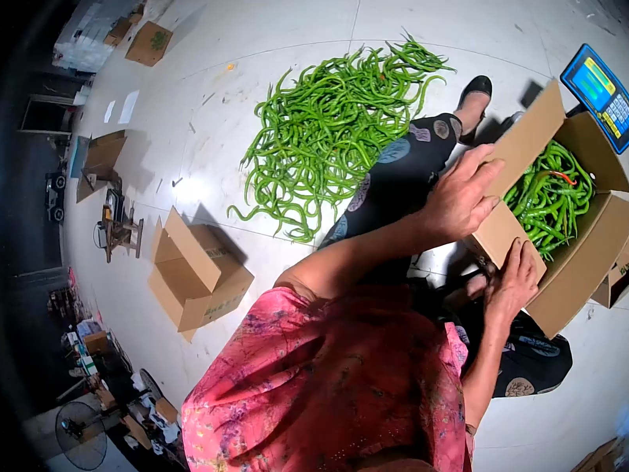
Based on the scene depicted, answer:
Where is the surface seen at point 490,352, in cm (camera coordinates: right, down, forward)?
(28.4, 19.3, 28.4)

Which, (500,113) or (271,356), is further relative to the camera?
(500,113)

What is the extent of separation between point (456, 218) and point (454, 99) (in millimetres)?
643

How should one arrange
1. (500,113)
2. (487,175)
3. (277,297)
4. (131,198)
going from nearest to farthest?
(487,175) → (277,297) → (500,113) → (131,198)

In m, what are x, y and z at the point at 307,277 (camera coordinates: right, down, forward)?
(-0.010, 0.059, 0.338)

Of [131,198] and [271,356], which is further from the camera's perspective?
[131,198]

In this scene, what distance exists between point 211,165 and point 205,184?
90 mm

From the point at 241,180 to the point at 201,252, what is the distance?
0.35 meters

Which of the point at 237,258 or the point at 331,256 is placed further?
the point at 237,258

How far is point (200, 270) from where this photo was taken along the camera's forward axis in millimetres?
716

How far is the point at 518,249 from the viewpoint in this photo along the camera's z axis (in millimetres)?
312

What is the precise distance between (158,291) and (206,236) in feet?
1.06

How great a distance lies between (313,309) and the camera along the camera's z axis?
318mm

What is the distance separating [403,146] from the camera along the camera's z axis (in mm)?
327

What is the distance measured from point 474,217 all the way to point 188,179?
1.19m

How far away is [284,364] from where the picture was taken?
222mm

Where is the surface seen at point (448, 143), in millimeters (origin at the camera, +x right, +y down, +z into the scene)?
(264, -188, 407)

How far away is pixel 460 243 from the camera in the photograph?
0.66 meters

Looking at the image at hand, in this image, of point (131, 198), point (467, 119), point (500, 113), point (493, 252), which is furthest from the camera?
point (131, 198)

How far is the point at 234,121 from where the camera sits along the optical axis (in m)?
0.93

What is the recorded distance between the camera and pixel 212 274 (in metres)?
0.70

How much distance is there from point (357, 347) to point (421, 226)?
0.17 metres

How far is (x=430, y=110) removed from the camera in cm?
64.2
